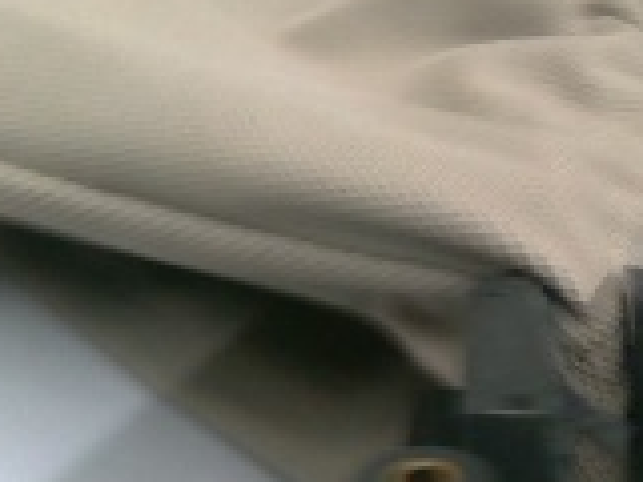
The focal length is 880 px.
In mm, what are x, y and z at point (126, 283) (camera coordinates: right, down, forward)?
(-36, 9, 177)

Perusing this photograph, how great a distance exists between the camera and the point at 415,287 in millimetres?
124

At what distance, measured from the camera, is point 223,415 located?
0.165 m

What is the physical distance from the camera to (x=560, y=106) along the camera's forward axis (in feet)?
0.523

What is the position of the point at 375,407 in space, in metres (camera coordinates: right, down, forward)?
(0.010, 0.031, 0.164)

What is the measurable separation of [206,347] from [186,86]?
5.0cm

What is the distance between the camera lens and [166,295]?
17.5cm

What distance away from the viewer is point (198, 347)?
0.561 feet

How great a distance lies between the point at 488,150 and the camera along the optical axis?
141 mm

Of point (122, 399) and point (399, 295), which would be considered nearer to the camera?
point (399, 295)

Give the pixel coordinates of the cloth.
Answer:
(247,50)

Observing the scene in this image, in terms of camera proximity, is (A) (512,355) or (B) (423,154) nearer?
(A) (512,355)

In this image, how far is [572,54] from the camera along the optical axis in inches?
6.56

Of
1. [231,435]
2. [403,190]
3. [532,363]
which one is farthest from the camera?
[231,435]

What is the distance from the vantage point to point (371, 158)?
13.3 cm

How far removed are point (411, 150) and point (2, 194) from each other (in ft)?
0.188

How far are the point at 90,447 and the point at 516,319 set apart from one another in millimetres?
91
